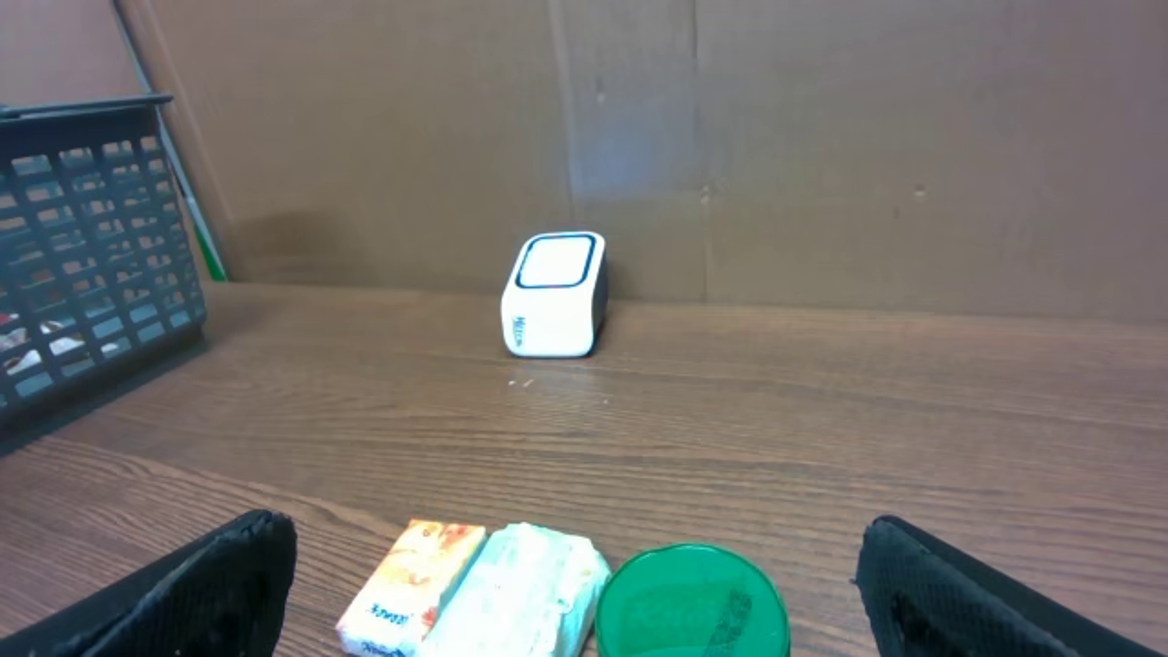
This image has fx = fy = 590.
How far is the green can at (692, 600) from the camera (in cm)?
20.2
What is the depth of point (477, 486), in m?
0.409
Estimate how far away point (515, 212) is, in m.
0.695
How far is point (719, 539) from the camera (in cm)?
33.9
